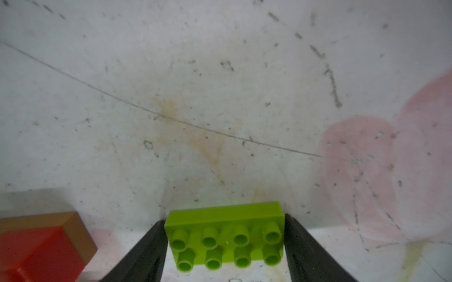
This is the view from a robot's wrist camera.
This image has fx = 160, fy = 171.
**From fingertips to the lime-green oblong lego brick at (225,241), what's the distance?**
0.007 meters

